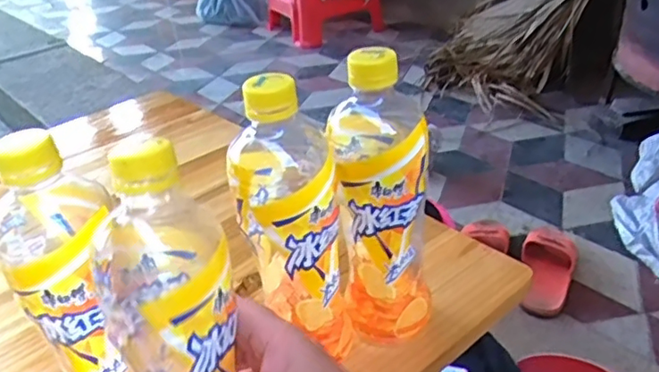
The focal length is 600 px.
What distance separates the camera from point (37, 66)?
89.21 inches

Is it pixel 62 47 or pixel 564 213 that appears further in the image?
pixel 62 47

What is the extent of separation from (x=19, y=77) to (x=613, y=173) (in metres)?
1.971

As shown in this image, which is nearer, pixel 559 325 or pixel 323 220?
pixel 323 220

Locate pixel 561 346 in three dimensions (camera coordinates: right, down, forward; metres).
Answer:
(0.348, 0.240, 0.899)

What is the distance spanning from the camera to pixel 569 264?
1.041 metres

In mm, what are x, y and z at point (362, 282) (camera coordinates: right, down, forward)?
(23, 69, 429)

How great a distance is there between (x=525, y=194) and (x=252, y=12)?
1.713m

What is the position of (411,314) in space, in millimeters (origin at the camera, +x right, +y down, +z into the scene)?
(60, 93, 437)

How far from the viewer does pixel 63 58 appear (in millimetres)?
2359

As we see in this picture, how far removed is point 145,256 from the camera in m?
0.332

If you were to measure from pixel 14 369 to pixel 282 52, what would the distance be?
187.7cm

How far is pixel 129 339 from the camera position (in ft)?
0.934

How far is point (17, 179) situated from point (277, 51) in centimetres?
198.8

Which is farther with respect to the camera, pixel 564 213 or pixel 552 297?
pixel 564 213

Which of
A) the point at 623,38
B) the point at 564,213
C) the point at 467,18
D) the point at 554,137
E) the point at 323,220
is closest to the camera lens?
the point at 323,220

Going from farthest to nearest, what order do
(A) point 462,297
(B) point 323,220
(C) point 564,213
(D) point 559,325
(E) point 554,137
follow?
(E) point 554,137
(C) point 564,213
(D) point 559,325
(A) point 462,297
(B) point 323,220

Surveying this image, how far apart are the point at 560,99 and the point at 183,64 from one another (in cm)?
133.1

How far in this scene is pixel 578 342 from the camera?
91.3cm

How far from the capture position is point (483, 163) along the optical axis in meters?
1.444

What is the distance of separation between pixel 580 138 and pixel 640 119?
0.142 metres

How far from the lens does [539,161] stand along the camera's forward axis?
1.402 metres

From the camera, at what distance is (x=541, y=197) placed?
1.238 meters
